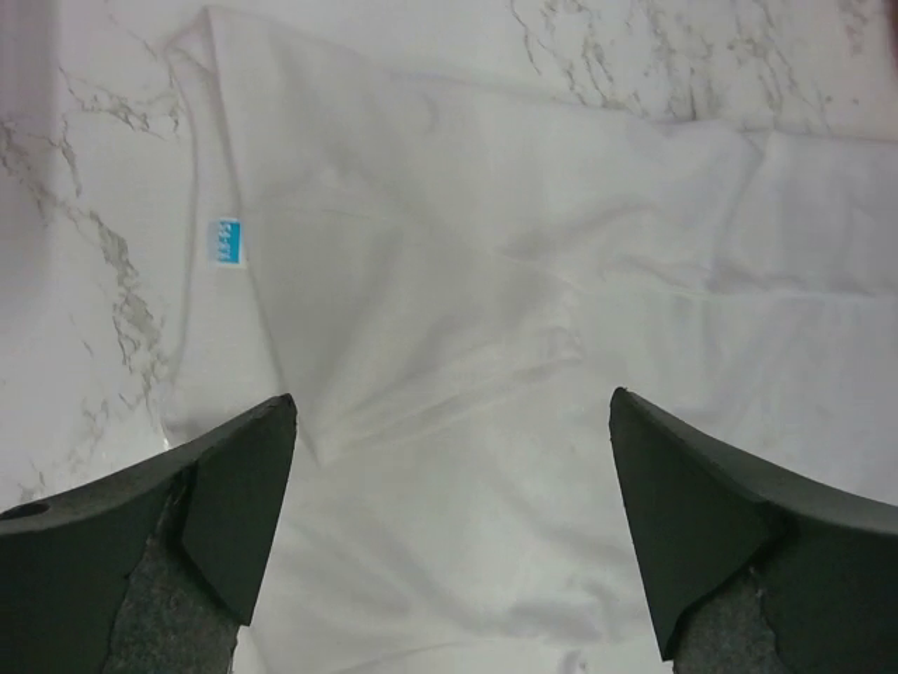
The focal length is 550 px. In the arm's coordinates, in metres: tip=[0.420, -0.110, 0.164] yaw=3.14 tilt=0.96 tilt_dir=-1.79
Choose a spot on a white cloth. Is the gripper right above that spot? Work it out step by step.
White cloth: pixel (479, 259)
Spot straight below the gripper: (369, 387)
Gap right in the image ≈ 0.062 m
Gap up in the image ≈ 0.071 m
Image right, in the arm's axes = (cos(yaw), sin(yaw)) = (cos(3.14), sin(3.14)) = (-1.000, 0.002)
Image up, in the arm's axes = (-sin(yaw), cos(yaw)) = (-0.002, -1.000)
Move = gap right × image right + gap up × image up = 0.062 × (-1.000, 0.002) + 0.071 × (-0.002, -1.000) = (-0.062, -0.071) m
Target = tip + move = (0.420, -0.110) + (-0.062, -0.071) = (0.358, -0.181) m
Length of the move = √((-0.062)² + (-0.071)²) = 0.094 m
Lined up (within 0.02 m)? 0.094 ≥ 0.02, so no
